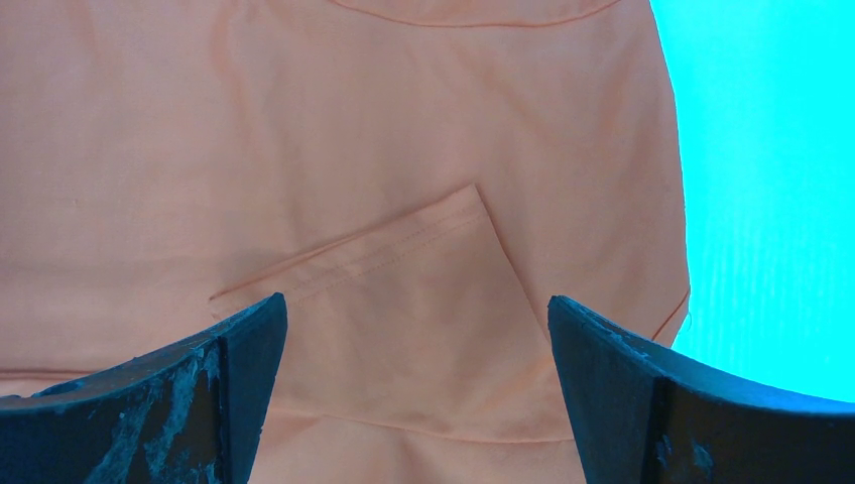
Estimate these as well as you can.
Q1. Does the TCP fall short of the orange cloth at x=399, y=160 after 4 centimetres along its heading? Return a boolean.
A1. True

Q2. left or right of the jaws: the orange cloth
A2. It's left for the orange cloth.

